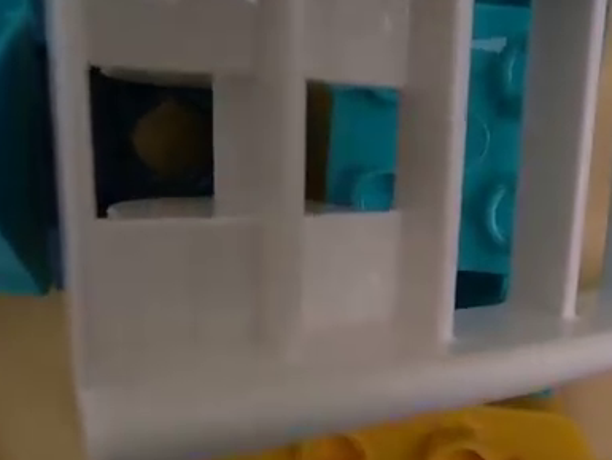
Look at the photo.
Question: What's the distance from my viewpoint to pixel (606, 280), in meters? No need to be exact. Digits only.
Answer: 0.08

Question: If I'm looking through this camera, how far away is pixel (506, 230), in meters? No need to be exact. Digits only.
Answer: 0.07

Question: Tell me the distance from the viewpoint to pixel (504, 185). Report lengths in meters. No need to be exact. Digits only.
Answer: 0.07

Question: Depth reading at pixel (557, 21), in meters? No need to be exact. Digits only.
Answer: 0.06

Question: Pixel (544, 325) closer than 0.045 meters to the lens?
Answer: no

Question: At what distance from the camera does pixel (507, 282) appear, in meters? No need to be exact. Digits only.
Answer: 0.07

Question: Give me the range from the camera to pixel (328, 327). Report lengths in meters. No need to be exact. Digits only.
Answer: 0.06

